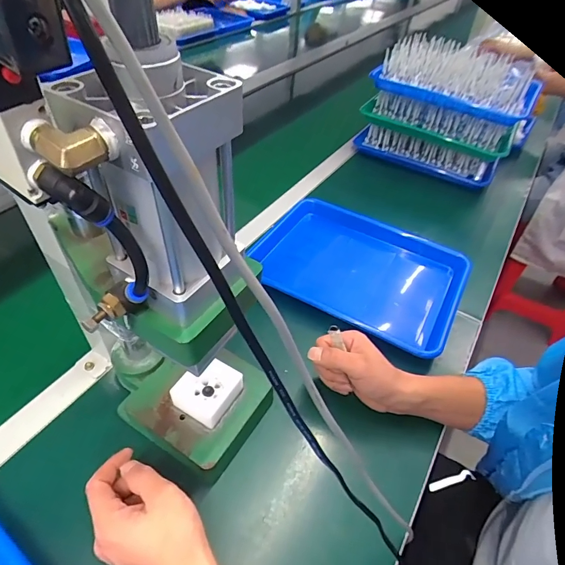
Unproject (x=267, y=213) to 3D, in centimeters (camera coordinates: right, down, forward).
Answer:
(-3.0, -13.7, 76.2)

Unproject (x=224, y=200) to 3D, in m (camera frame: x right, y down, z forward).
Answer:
(-0.038, -0.054, 0.254)

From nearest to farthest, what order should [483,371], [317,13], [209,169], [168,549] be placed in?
[209,169], [168,549], [483,371], [317,13]

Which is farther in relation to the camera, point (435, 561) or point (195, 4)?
point (195, 4)

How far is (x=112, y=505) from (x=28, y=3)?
1.170ft

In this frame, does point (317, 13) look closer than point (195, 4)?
No

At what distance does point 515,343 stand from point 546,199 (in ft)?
2.00

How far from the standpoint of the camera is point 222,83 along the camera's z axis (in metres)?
0.21

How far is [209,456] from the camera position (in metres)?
0.40

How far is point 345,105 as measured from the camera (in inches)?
44.03

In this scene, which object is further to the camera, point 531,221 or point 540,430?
point 531,221

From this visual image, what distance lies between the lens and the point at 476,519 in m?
0.53

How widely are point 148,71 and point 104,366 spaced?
42.0cm

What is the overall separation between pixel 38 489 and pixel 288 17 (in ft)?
8.32

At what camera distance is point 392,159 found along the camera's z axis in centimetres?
95.7

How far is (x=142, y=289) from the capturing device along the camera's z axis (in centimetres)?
24.6

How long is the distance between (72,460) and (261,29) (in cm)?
226.9

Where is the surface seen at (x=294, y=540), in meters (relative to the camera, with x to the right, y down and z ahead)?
(0.012, 0.260, 0.390)

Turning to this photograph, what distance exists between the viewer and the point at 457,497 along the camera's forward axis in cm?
56.1

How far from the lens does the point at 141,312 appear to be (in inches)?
11.00

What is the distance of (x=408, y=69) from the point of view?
0.87 metres

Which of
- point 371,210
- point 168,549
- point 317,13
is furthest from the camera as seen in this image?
point 317,13

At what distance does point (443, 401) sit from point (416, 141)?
677 millimetres
